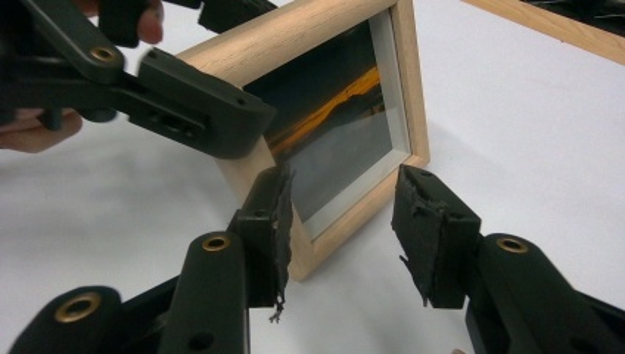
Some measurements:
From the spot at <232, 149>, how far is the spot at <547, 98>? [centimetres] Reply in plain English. The spot at <232, 149> and the spot at <547, 98> sit about 28.3 cm from each other.
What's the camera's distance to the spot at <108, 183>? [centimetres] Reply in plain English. The depth of the spot at <108, 183> is 22.6 cm.
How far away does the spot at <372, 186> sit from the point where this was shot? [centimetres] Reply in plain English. From the viewpoint of this photo, the spot at <372, 186> is 19.0 cm away.
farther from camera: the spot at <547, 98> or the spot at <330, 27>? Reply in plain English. From the camera's viewpoint, the farther of the spot at <547, 98> and the spot at <330, 27> is the spot at <547, 98>.
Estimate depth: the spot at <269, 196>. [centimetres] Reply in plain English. The spot at <269, 196> has a depth from the camera of 8.2 cm.
